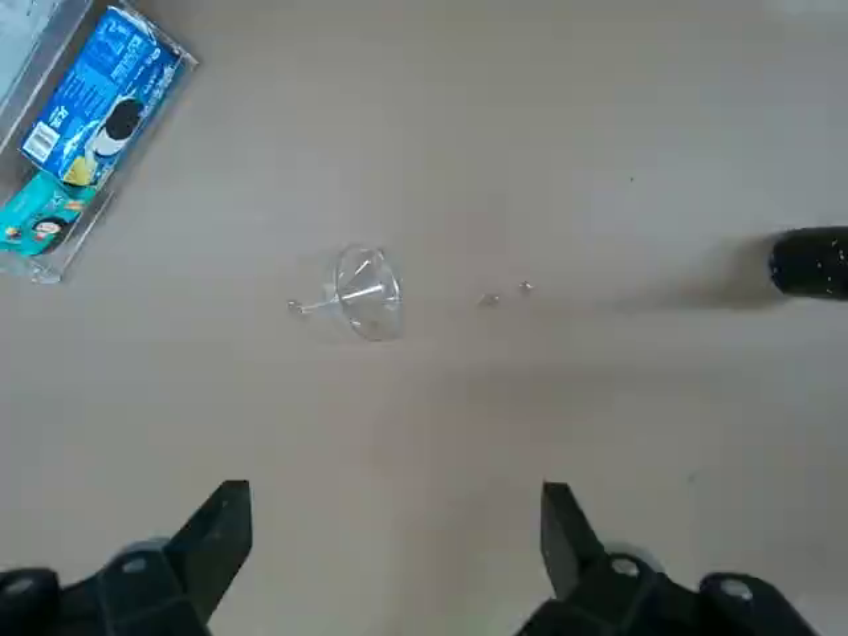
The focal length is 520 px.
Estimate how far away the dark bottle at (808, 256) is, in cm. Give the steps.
Actual size ≈ 8.1 cm
Endpoints: (808, 228), (808, 296)
Apparent size = 296 - 228 = 68 px
Depth = focal length · actual size / apparent size = 520 · 8.1 / 68 = 61.9 cm
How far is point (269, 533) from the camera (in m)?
0.668
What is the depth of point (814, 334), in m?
0.661
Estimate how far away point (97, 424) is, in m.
0.637
